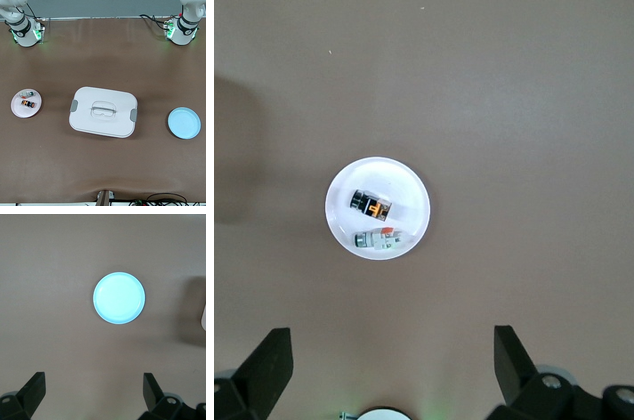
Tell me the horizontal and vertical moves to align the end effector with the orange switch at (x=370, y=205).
Shift it 0.060 m to the left and 0.014 m up.
